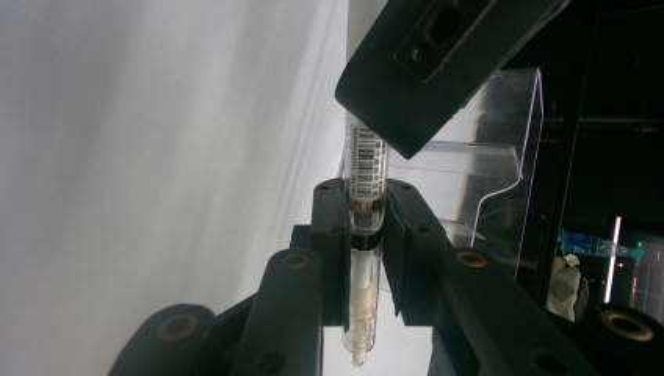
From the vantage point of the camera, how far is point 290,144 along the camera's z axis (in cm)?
17.6

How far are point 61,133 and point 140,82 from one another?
0.029 m

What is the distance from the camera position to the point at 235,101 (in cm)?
14.6

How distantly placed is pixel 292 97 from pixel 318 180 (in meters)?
0.051

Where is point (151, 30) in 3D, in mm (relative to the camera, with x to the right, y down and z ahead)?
(-61, -53, 114)

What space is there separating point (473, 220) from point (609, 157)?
6.558ft

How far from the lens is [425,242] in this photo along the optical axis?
0.072 m

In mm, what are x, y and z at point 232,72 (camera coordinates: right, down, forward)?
(-41, -48, 142)

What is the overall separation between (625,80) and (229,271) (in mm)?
2174

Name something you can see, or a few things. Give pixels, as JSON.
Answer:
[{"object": "clear barcoded barrel", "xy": [364, 168]}]

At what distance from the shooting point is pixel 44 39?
0.304 ft

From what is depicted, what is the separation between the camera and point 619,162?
164.1 centimetres

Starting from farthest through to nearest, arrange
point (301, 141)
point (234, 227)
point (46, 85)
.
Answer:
point (301, 141)
point (234, 227)
point (46, 85)

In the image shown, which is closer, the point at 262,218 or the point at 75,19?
the point at 75,19

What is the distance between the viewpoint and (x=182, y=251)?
5.28 inches

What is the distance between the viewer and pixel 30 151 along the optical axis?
0.093 m

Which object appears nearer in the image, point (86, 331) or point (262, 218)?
point (86, 331)

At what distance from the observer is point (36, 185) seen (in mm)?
95
